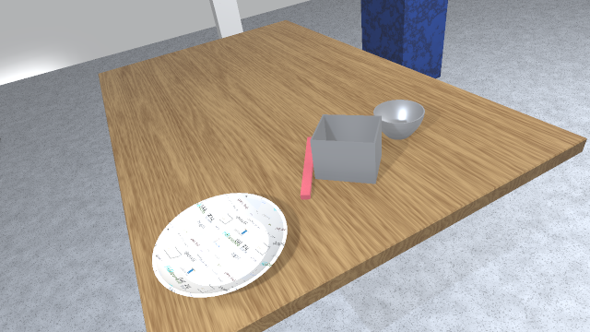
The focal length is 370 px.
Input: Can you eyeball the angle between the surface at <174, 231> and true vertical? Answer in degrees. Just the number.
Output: 51
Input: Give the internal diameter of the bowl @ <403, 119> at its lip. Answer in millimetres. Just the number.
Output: 86
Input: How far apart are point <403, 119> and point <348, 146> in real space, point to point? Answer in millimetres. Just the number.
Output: 205
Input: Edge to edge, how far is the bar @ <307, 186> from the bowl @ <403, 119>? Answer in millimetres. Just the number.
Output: 117
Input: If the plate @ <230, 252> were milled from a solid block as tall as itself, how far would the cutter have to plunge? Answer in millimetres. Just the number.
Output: 19
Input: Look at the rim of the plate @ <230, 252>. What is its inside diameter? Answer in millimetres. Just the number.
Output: 177
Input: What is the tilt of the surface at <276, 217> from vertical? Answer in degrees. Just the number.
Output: 52
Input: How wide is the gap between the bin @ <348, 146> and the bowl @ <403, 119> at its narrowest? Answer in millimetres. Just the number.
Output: 30
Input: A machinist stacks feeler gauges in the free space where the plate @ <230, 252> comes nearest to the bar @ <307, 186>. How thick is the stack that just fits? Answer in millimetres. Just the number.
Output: 50
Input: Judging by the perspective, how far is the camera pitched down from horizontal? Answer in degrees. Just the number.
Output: 36
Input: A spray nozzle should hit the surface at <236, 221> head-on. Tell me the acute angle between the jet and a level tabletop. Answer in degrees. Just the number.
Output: 90
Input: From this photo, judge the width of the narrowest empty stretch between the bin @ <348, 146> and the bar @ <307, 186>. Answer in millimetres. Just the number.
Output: 5
